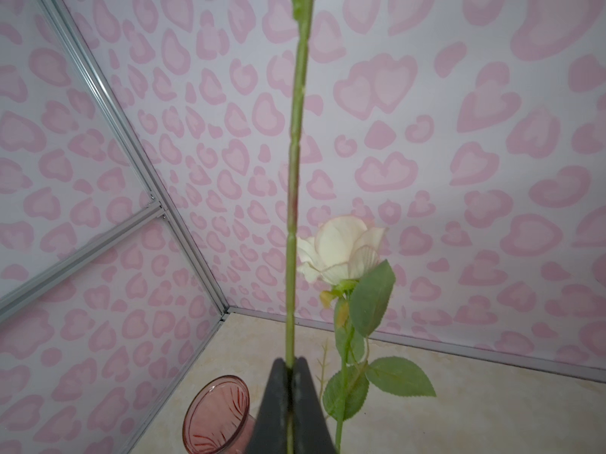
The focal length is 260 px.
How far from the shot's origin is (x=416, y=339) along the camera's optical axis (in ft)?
1.934

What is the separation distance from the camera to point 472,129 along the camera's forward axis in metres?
0.372

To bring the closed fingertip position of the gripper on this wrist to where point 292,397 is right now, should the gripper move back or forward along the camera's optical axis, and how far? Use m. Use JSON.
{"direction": "back", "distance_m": 0.020}

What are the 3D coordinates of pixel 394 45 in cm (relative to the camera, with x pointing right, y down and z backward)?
(12.4, -23.4, -36.0)

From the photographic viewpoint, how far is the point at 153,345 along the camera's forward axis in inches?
27.19

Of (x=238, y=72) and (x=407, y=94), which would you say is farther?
(x=238, y=72)

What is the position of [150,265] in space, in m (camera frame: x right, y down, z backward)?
(-0.430, 0.100, -0.688)

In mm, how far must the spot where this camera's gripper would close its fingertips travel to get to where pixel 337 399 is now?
153

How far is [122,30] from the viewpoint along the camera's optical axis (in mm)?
499

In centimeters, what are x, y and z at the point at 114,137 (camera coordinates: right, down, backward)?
(-47.8, -21.2, -61.3)

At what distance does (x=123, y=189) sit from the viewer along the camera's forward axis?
2.069ft

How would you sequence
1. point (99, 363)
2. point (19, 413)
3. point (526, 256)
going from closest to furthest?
point (526, 256) < point (19, 413) < point (99, 363)

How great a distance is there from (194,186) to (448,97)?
568 millimetres

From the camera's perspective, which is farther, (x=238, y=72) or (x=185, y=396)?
(x=185, y=396)

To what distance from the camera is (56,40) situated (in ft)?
1.704

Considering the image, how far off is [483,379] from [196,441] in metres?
0.498

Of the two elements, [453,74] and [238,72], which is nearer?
[453,74]

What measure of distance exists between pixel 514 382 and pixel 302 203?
0.489m

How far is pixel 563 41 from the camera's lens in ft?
0.990

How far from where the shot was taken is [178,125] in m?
0.570

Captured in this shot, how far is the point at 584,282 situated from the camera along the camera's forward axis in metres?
0.413

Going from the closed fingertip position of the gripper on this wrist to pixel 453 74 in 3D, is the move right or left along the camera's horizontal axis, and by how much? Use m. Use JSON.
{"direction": "right", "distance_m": 0.205}

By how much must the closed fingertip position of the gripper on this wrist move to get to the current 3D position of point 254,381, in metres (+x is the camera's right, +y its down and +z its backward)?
(-0.112, 0.300, -0.514)

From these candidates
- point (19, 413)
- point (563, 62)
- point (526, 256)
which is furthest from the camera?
point (19, 413)

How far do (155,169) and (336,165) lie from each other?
50.7cm

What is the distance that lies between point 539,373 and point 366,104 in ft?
1.739

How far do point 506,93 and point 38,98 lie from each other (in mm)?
826
